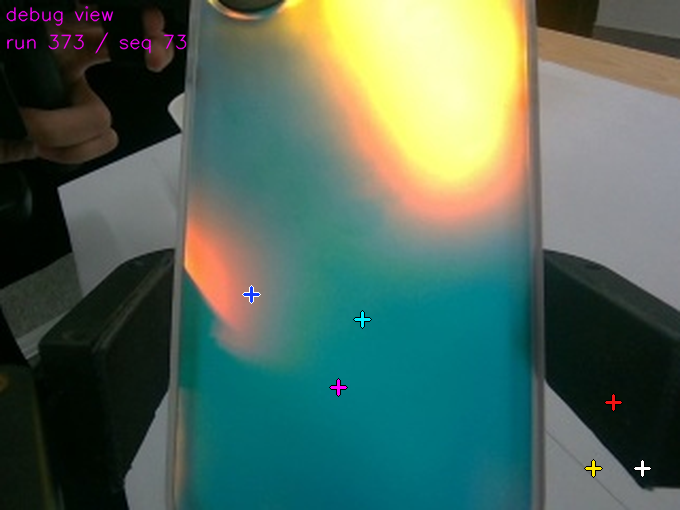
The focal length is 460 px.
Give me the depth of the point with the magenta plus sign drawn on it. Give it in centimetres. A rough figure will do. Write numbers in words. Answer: eight centimetres
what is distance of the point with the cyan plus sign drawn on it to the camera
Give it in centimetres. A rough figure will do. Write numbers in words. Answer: eight centimetres
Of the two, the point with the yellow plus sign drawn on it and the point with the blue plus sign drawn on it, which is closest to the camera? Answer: the point with the blue plus sign drawn on it
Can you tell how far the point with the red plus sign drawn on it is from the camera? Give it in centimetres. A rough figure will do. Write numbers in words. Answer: eight centimetres
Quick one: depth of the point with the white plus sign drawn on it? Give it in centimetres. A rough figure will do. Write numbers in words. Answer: seven centimetres
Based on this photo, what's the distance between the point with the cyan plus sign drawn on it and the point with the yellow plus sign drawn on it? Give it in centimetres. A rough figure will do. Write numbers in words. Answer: twenty centimetres
